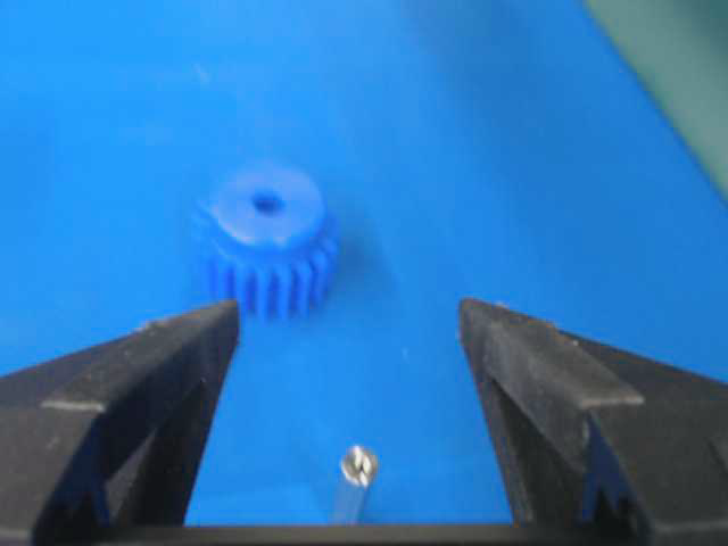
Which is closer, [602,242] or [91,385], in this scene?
[91,385]

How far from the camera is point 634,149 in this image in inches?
17.25

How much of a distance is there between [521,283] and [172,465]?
0.270m

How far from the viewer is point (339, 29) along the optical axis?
1.640ft

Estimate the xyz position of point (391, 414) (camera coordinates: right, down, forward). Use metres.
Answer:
(0.014, 0.056, 0.316)

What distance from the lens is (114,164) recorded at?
403mm

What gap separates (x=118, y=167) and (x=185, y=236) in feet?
0.223

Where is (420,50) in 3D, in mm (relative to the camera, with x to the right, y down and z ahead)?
(41, -157, 498)

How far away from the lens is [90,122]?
427mm

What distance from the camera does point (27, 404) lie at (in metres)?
0.096

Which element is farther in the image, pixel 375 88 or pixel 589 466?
pixel 375 88

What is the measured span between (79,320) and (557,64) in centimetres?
34.6

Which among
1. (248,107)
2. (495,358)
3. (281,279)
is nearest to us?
(495,358)

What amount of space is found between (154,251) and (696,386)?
0.985ft

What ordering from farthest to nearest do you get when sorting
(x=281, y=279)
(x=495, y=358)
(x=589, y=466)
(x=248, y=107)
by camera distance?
(x=248, y=107), (x=281, y=279), (x=495, y=358), (x=589, y=466)

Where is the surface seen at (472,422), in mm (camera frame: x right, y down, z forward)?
(48, 59, 316)

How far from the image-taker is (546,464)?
12.2 centimetres

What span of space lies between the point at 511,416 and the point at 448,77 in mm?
388

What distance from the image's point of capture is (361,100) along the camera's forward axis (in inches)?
18.16

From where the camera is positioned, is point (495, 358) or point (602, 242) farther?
point (602, 242)

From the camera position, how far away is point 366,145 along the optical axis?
0.435 metres

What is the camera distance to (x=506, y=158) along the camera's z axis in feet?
1.414

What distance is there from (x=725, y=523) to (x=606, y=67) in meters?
0.464
